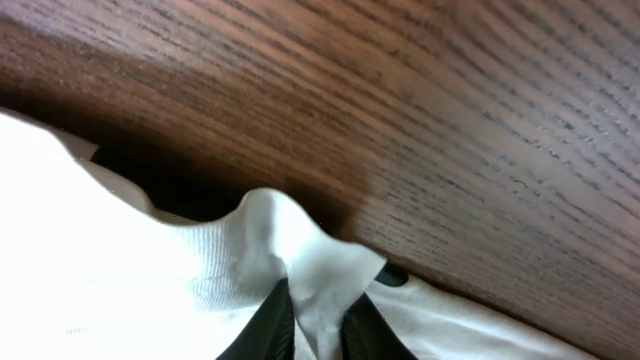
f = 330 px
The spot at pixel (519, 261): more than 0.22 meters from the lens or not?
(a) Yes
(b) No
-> b
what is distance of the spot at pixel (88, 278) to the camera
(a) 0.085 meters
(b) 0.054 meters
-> a
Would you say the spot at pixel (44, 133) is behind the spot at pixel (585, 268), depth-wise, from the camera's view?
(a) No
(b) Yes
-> a
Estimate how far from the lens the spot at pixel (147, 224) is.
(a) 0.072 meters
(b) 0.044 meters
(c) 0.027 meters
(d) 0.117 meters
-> a
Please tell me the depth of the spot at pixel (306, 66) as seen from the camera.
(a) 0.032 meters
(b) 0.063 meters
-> b
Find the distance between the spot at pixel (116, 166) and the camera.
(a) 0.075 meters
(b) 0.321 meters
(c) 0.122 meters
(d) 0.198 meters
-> a
